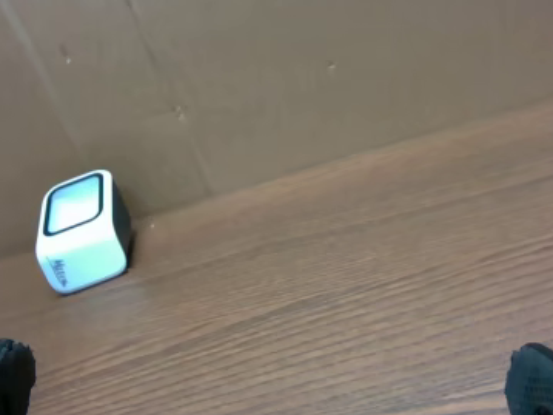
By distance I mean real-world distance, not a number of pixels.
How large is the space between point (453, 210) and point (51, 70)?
486mm

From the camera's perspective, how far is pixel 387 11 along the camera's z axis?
1.793ft

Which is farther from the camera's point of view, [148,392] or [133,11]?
[133,11]

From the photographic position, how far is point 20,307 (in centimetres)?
56.6

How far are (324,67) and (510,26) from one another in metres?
0.21

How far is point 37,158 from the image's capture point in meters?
0.66

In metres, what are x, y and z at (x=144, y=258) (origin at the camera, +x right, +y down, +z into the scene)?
(-0.151, 0.057, 0.570)

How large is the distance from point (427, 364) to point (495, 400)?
0.05m

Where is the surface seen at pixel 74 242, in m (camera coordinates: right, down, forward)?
(-0.214, 0.037, 0.530)

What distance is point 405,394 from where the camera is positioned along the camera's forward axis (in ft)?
1.00

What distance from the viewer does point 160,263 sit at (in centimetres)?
55.0

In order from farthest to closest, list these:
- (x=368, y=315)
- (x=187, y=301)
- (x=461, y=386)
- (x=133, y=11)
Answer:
(x=133, y=11), (x=187, y=301), (x=368, y=315), (x=461, y=386)

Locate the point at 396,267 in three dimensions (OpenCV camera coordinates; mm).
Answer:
(97, 48, 410)

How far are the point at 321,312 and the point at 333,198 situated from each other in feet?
0.60

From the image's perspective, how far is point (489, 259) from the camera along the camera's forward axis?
0.38m

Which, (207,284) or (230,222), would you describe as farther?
(230,222)

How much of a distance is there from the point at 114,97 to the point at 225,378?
1.280 ft

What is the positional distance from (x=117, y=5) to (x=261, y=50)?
17.0 centimetres

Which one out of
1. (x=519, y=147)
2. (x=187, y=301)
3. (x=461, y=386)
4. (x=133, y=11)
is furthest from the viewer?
(x=133, y=11)

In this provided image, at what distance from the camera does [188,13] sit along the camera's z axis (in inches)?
21.89

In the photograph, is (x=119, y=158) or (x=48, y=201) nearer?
(x=48, y=201)

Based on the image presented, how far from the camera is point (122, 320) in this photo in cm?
47.8

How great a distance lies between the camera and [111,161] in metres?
0.65
